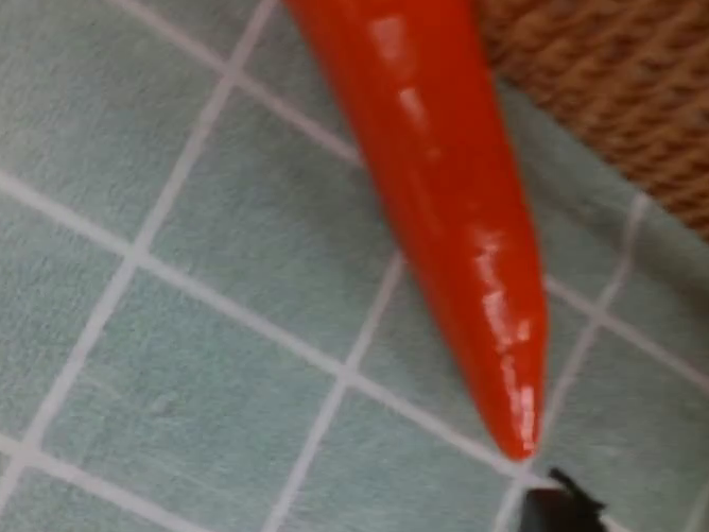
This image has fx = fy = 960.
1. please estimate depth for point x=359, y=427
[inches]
About 7.9 in.
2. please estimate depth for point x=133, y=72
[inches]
About 7.3 in.
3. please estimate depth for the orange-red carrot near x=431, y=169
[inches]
About 6.9 in.
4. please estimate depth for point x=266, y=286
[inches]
About 7.6 in.
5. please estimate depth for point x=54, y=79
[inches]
About 7.1 in.
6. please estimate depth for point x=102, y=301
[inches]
About 7.1 in.
